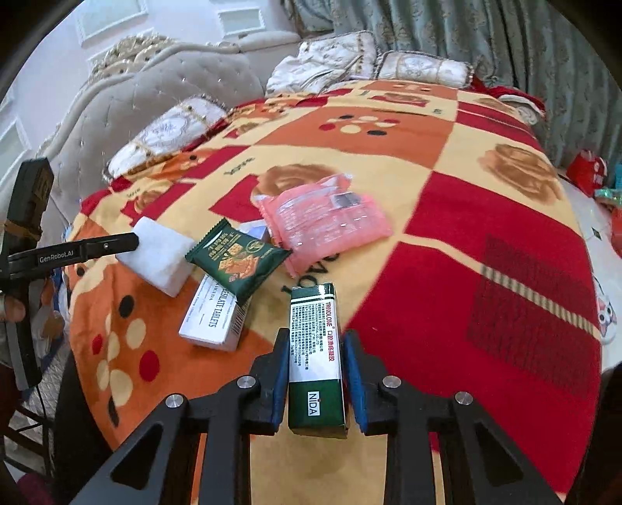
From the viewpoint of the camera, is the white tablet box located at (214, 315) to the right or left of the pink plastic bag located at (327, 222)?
left
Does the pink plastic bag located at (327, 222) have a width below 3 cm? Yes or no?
no
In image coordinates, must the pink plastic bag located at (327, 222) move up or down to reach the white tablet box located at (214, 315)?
down
